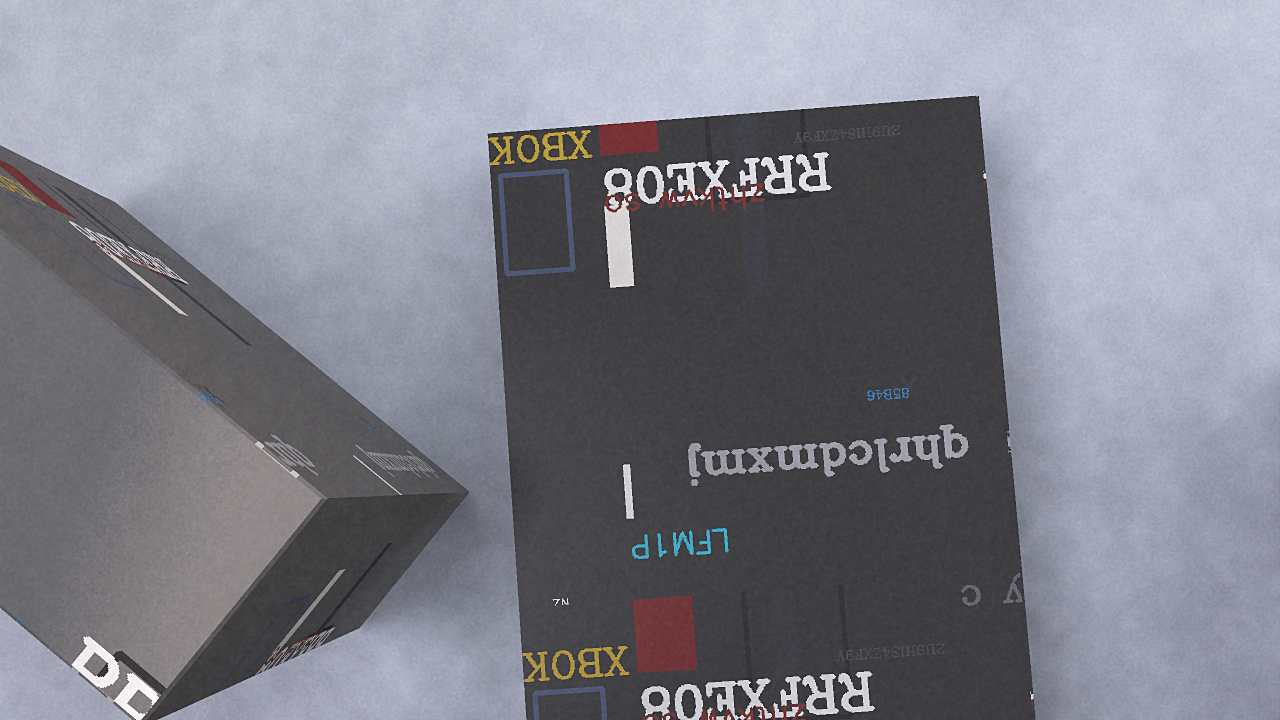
[request] Work out how far the spot at (953,94) is from the spot at (1031,415). (Unit: metres)
[reply] 0.111 meters
[request] What distance is there between the spot at (750,234) and the spot at (824,383)? (Unit: metres)
[reply] 0.052 meters
[request] Tell me the distance from the viewpoint to the spot at (545,372). (Unit: metres)
[reply] 0.500 meters
[request] Can you tell how far the spot at (92,147) is from the camera? (Unit: metres)
[reply] 0.544 meters
